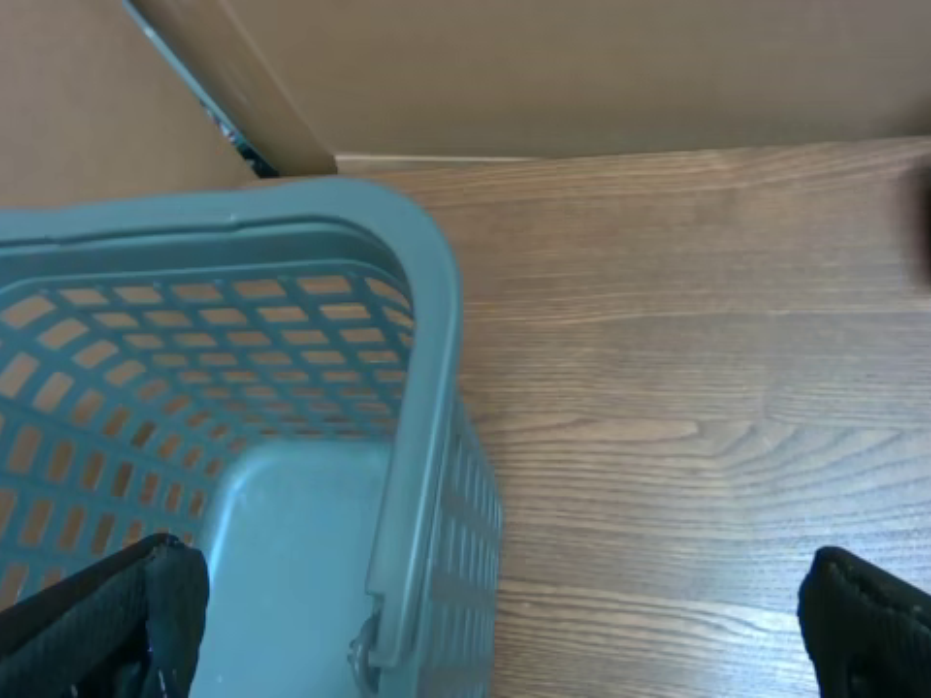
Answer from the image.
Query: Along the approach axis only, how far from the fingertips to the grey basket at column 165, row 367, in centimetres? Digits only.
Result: 27.1
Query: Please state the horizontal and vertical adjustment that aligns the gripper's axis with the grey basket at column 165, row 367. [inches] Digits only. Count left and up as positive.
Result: 8.0, -4.2
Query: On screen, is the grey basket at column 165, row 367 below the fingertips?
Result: no
